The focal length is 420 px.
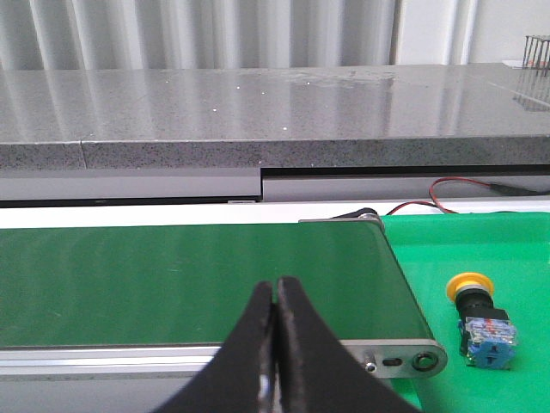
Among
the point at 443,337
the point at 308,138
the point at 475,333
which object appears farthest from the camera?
the point at 308,138

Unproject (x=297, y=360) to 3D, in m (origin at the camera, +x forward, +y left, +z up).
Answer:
(0.075, -0.005, -0.029)

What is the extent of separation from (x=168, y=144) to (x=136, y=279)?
0.833ft

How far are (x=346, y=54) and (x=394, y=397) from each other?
1.105 meters

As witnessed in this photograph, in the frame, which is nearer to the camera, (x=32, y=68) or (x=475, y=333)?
(x=475, y=333)

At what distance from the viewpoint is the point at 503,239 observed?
1.577 ft

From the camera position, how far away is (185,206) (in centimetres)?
59.4

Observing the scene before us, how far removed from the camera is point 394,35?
3.482ft

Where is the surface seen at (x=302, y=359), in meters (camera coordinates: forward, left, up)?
(0.075, -0.005, -0.029)

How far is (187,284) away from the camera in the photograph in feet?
1.046

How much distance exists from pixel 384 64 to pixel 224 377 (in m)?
1.128

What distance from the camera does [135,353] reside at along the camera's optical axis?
10.35 inches

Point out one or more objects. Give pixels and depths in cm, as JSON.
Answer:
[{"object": "bright green mat", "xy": [506, 249], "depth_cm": 47.1}, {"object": "button", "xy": [481, 319], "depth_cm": 32.7}, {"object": "green conveyor belt", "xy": [190, 283], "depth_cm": 32.0}]

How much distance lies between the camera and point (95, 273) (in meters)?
0.334

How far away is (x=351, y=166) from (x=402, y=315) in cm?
30.0

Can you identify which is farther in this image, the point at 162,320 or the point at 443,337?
the point at 443,337

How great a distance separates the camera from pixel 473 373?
1.046ft

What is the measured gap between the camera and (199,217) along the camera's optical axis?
56.3cm
